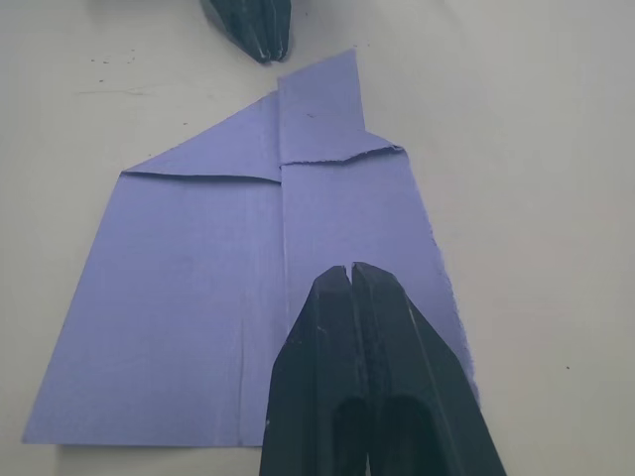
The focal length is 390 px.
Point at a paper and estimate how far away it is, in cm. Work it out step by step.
Position in the image: (219, 232)
Opposite edges: (64, 323), (424, 210)
Span in the image = sqrt((424 - 64)**2 + (323 - 210)**2) = 377 px
Physical span ~ 10.2 cm
Distance = focal length * physical span / span in the image = 390 * 10.2 / 377 = 10.6 cm
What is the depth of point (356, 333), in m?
0.067
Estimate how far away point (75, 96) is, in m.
0.133
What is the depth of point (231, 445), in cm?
8.5
